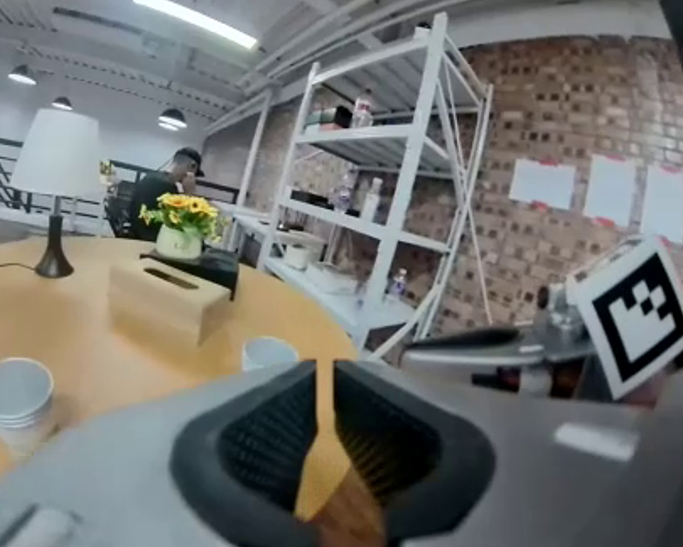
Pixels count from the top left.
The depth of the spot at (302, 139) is 1317mm.
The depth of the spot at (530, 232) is 1018mm.
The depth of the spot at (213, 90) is 3343mm.
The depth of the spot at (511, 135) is 1039mm.
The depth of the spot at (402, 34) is 1563mm.
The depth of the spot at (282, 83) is 2704mm.
